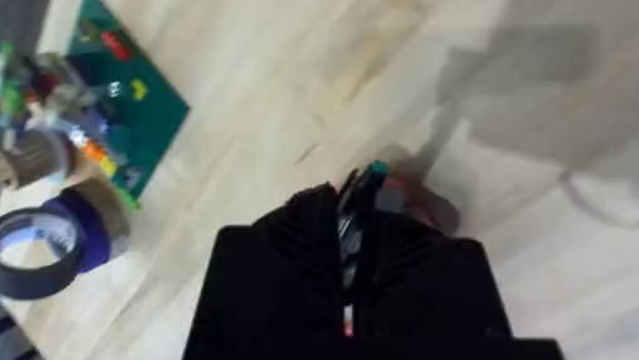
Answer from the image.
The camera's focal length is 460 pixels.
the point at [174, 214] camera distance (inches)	21
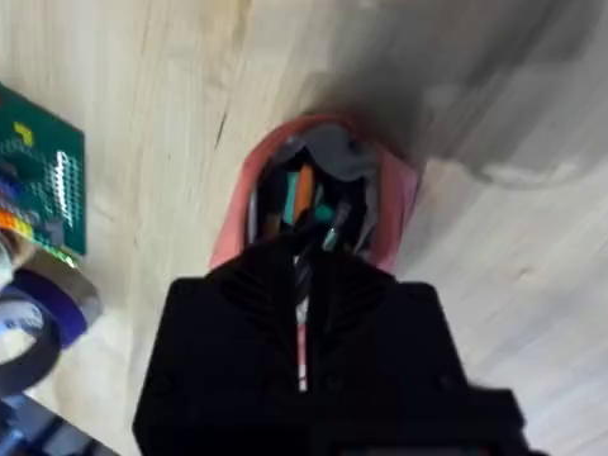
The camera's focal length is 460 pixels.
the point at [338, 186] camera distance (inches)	9
